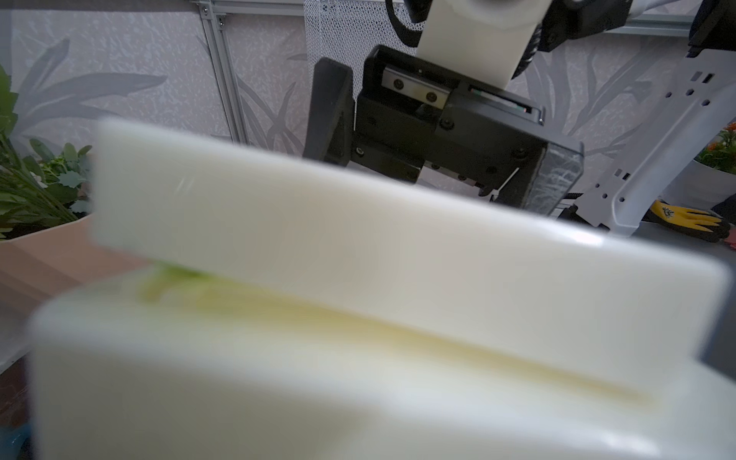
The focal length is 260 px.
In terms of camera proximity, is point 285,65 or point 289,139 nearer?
point 285,65

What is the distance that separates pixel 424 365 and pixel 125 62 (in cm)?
66.5

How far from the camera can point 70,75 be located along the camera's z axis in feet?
1.264

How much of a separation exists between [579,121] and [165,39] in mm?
898

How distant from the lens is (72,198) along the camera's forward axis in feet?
1.111

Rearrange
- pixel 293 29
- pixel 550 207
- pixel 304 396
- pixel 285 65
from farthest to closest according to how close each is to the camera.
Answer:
pixel 285 65
pixel 293 29
pixel 550 207
pixel 304 396

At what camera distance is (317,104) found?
132 mm

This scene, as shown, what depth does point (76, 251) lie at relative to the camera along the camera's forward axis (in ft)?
0.903

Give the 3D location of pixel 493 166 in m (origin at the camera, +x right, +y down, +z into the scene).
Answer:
(0.075, -0.035, 0.153)

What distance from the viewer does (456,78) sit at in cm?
13.9

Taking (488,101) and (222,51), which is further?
(222,51)

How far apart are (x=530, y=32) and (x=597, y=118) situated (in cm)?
66.1

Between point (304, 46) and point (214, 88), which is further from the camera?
point (214, 88)

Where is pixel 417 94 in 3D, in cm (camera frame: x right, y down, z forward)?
(2.9, -7.2, 14.7)

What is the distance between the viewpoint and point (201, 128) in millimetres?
630

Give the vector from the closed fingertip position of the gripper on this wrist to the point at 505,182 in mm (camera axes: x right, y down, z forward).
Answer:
(85, -77, 63)

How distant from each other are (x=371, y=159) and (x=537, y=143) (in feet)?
0.320

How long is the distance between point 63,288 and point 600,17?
1.764ft

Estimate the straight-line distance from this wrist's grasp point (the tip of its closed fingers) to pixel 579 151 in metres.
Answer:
0.137

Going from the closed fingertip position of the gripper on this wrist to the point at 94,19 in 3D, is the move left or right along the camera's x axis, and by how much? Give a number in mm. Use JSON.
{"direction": "left", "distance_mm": 426}

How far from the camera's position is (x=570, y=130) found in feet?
1.961

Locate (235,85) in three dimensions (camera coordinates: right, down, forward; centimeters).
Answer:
(-34.5, -35.2, 67.7)

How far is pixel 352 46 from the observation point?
0.540 m

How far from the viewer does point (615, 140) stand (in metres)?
0.597

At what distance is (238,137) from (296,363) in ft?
2.704

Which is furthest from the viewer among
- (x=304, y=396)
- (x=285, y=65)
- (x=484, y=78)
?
(x=285, y=65)

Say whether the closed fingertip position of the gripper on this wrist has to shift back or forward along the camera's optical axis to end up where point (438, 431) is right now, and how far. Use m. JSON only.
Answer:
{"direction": "back", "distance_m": 0.052}
